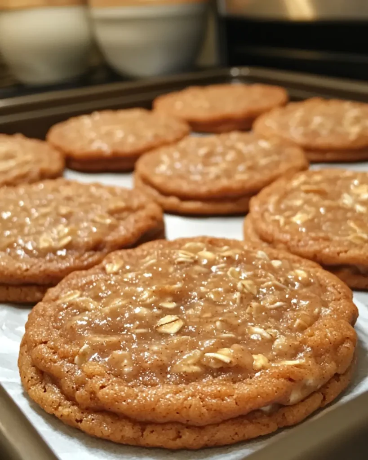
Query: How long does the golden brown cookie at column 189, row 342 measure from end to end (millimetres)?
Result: Looks like 93 millimeters.
